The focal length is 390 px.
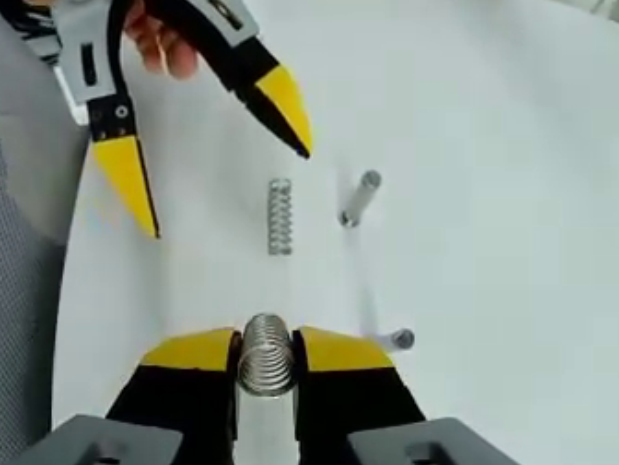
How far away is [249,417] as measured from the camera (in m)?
0.218

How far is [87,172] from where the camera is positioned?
0.853 ft

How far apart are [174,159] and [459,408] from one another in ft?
0.904

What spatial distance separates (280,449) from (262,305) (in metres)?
0.095

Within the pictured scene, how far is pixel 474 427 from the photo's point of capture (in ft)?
0.766

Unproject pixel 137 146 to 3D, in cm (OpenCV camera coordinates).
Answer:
(-7.6, -3.7, 15.8)

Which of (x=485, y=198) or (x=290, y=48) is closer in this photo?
(x=485, y=198)

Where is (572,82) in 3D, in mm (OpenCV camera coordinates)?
(353, -172, 399)

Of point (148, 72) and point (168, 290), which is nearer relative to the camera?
point (168, 290)

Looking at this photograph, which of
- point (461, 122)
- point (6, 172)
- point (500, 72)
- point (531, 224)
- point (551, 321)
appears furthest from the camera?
point (500, 72)

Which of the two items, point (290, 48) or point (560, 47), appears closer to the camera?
point (290, 48)

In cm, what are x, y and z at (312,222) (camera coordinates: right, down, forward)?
(0.2, -0.7, 27.5)

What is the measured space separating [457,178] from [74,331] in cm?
31.0

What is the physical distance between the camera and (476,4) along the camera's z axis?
1.399ft

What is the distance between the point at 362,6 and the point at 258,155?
9.28 inches

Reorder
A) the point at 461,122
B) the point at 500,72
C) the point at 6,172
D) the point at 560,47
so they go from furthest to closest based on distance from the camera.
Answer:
1. the point at 560,47
2. the point at 500,72
3. the point at 461,122
4. the point at 6,172

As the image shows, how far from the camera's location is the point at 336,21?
36.5 centimetres

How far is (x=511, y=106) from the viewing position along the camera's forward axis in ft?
1.170

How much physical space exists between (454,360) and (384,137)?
0.602 ft

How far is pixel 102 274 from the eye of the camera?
0.235 meters

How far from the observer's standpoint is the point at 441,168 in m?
0.310

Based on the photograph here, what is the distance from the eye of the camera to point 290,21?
1.161ft

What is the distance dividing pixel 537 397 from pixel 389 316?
0.478 feet
